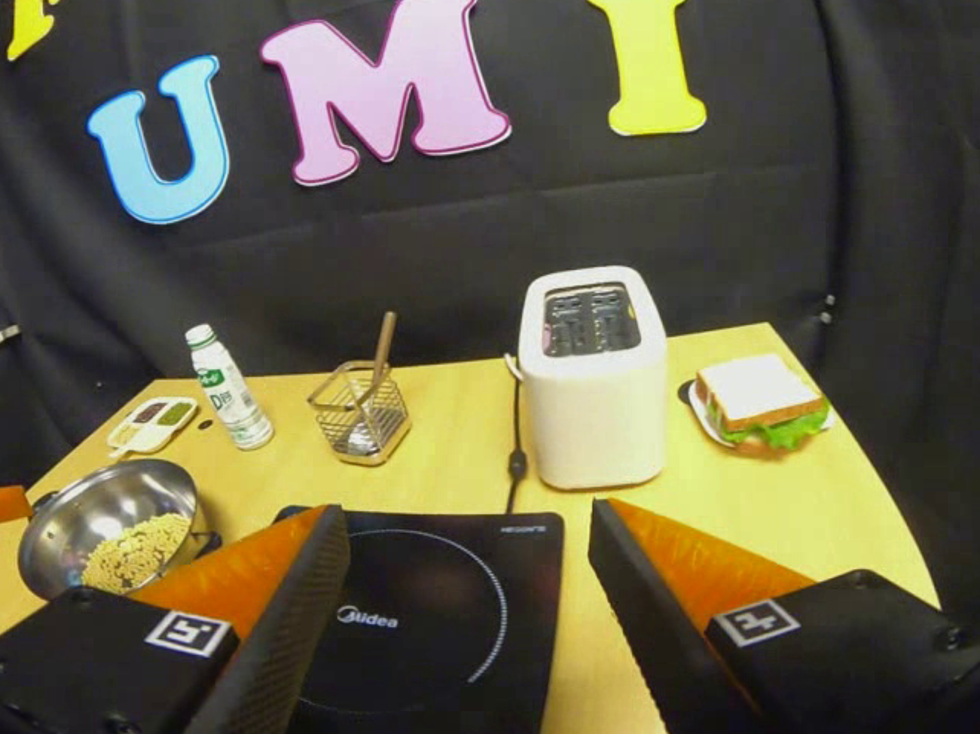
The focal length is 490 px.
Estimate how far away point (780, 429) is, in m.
0.392
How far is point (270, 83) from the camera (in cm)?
73.9
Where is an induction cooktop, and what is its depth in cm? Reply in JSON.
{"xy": [429, 634], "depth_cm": 25.8}
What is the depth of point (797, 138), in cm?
73.3
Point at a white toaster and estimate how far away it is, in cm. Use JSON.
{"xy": [594, 376], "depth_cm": 39.2}
